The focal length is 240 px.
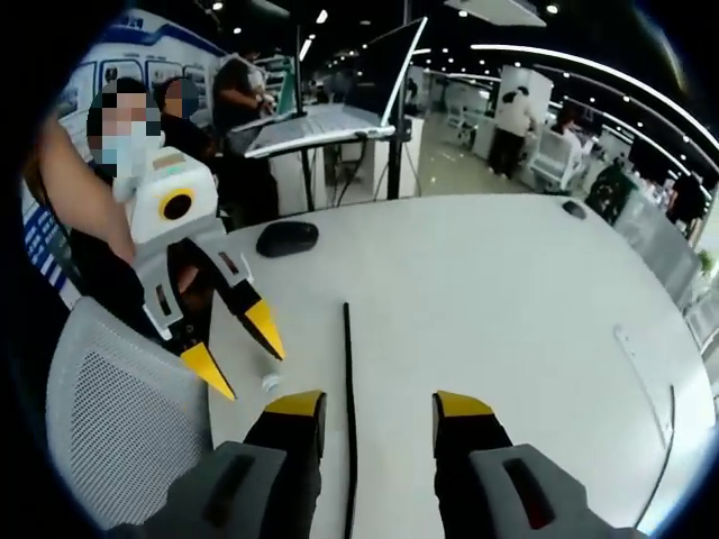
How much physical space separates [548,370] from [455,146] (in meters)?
4.396

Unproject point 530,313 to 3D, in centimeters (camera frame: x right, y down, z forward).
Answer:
(22.8, 5.0, 27.9)

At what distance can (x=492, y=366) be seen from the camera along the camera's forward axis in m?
0.228

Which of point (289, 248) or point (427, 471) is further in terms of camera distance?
point (289, 248)

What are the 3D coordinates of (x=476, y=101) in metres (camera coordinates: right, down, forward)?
(2.047, -3.390, 3.260)

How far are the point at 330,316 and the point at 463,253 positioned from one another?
232 mm

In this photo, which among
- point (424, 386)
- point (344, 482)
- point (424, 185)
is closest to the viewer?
point (344, 482)

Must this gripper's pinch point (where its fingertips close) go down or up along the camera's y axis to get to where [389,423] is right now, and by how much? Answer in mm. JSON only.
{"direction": "down", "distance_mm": 72}

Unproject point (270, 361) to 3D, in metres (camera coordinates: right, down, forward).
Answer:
(-0.107, 0.089, 0.229)

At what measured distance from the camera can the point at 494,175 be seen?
9.342ft

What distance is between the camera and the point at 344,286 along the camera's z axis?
1.004 ft

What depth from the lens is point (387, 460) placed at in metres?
0.164

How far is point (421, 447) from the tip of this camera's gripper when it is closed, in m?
0.111

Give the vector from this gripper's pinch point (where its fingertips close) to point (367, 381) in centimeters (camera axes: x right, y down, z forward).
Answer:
(-0.6, 4.0, 9.5)

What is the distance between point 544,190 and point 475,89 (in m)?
2.811

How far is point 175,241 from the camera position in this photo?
0.145 m

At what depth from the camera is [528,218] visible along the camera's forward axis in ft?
1.558

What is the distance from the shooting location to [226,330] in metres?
0.250

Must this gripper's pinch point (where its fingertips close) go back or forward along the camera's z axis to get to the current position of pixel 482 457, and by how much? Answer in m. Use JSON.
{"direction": "back", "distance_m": 0.076}

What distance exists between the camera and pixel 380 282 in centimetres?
31.4

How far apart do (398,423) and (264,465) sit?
0.570 feet

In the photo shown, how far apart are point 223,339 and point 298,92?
4.027 ft

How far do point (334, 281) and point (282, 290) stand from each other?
7.0cm

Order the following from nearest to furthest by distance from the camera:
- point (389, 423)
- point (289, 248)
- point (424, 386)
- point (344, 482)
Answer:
point (344, 482)
point (389, 423)
point (424, 386)
point (289, 248)

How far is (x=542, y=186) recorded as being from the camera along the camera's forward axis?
2.100 meters

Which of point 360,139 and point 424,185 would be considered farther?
point 424,185

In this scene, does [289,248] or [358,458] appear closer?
[358,458]
